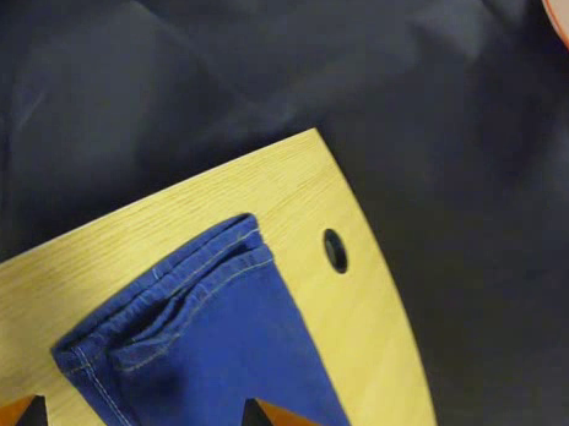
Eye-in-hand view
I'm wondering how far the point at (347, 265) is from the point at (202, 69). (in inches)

12

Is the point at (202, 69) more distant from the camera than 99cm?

no

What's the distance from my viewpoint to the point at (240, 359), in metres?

0.23

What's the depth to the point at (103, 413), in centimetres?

15

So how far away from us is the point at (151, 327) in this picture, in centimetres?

18

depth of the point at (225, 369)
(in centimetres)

21

